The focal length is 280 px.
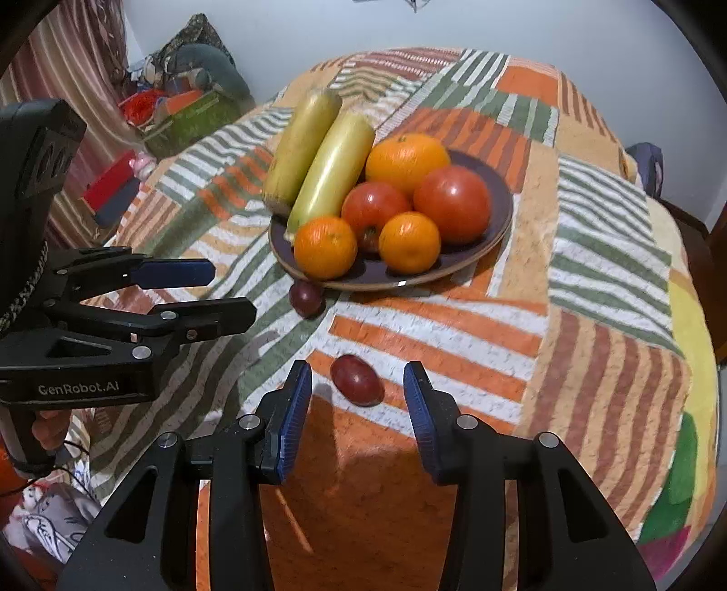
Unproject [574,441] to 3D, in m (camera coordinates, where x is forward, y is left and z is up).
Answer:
(0.097, -0.111, -0.071)

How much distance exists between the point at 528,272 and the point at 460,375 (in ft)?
0.296

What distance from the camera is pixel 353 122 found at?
180 mm

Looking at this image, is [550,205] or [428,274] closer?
[428,274]

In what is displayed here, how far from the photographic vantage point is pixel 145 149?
1136 millimetres

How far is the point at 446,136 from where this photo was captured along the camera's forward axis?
0.274 metres

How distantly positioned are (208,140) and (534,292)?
0.472 meters

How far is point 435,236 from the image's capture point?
5.63 inches

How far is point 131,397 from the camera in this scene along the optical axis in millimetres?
70

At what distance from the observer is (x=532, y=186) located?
7.67 inches

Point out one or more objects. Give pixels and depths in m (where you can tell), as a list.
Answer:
- white wall (454, 22)
- dark plate (502, 200): 0.173 m

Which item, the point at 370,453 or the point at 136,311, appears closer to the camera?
the point at 370,453

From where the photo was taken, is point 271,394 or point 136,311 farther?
point 136,311

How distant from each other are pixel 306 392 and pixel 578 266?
0.199 meters

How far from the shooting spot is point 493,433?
71 mm

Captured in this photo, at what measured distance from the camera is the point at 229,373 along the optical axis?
0.448ft

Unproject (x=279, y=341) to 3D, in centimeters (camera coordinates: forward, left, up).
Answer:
(15.7, 4.4, -2.3)

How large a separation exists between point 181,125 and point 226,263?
1387mm
